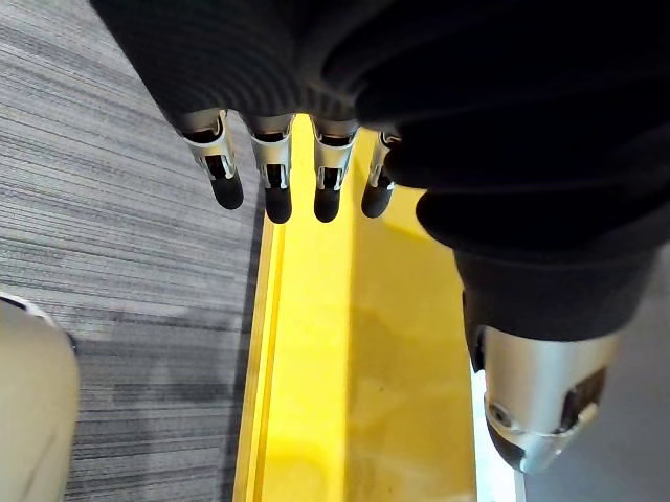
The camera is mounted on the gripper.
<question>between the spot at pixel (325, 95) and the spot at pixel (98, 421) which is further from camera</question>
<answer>the spot at pixel (98, 421)</answer>
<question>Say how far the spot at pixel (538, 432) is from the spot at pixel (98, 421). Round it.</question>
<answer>~54 cm</answer>
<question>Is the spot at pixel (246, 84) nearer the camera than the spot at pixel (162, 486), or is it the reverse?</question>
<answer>the spot at pixel (246, 84)</answer>
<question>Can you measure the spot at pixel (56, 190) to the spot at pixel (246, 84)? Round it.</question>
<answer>~57 cm</answer>
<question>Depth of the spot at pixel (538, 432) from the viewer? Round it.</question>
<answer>~14 cm</answer>
